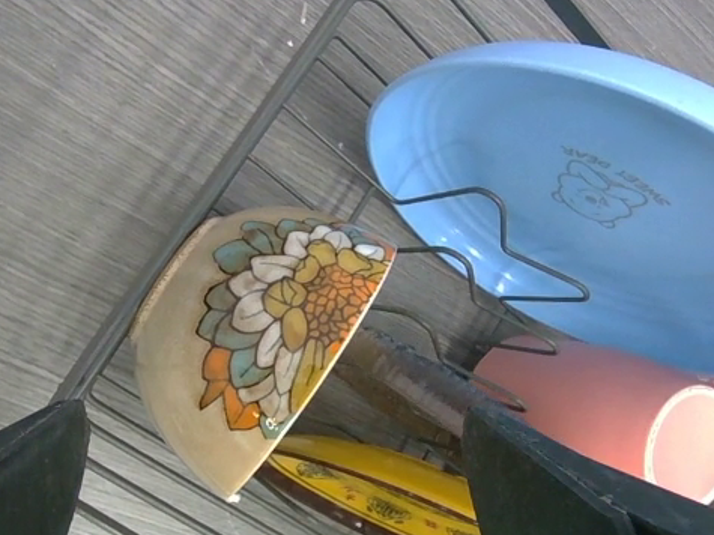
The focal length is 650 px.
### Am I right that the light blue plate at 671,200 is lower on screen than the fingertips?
No.

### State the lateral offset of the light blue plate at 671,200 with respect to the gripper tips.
Maybe 151 millimetres to the right.

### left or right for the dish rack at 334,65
Easy: right.

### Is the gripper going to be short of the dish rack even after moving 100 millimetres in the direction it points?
yes

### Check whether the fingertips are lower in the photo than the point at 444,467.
No.

